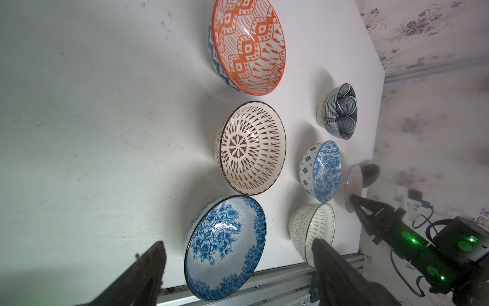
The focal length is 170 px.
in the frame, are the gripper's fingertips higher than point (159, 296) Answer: Yes.
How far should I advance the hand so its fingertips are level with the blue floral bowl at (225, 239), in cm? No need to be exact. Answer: 11 centimetres.
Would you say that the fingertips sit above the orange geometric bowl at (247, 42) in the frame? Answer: No.
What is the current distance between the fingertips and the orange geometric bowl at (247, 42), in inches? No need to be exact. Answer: 10 inches.
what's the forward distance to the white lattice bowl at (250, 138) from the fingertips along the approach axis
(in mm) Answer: 184 millimetres.
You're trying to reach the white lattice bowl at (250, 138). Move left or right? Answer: Right.
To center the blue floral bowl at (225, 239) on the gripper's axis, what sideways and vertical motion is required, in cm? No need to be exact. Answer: Shift 2 centimetres left and 14 centimetres down.
